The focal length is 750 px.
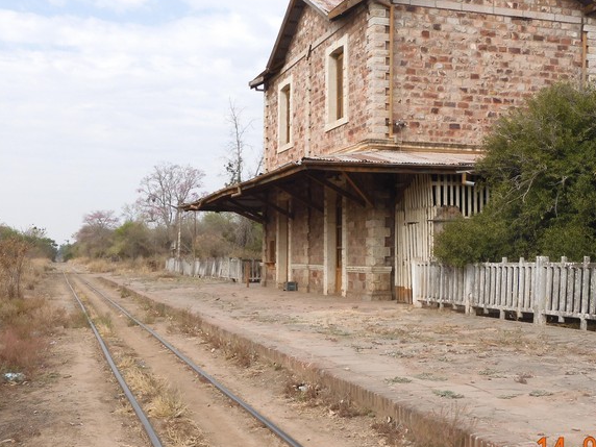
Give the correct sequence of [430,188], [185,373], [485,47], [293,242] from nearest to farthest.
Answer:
1. [185,373]
2. [430,188]
3. [485,47]
4. [293,242]

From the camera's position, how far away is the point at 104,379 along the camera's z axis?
9419mm

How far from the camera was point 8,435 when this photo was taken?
6.61 metres

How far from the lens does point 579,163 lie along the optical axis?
1324 centimetres

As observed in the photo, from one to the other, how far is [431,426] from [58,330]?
37.4ft

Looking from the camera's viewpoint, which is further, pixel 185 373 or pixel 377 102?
pixel 377 102

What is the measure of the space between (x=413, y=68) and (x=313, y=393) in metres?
12.0

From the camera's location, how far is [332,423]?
668 cm

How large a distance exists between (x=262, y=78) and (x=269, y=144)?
232 centimetres

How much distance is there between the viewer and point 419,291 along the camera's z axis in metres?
15.9

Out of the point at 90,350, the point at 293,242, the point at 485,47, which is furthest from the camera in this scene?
the point at 293,242

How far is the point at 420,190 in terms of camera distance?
16.2m

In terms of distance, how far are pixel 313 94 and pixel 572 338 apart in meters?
13.0

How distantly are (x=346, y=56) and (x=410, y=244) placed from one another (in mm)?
5464

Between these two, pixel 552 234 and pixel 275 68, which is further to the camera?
pixel 275 68

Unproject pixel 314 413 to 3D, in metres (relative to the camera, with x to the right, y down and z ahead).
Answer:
(0.16, 1.81, 7.17)

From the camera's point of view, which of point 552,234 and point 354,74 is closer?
point 552,234

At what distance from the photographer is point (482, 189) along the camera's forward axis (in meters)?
16.0

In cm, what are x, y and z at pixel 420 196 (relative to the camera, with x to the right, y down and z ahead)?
(266, -59, 1621)

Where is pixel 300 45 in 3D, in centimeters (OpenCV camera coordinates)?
(8, -546, 2282)

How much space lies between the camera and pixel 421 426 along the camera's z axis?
5641 millimetres

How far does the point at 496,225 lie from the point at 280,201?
1205 cm

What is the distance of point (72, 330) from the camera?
15.4 meters
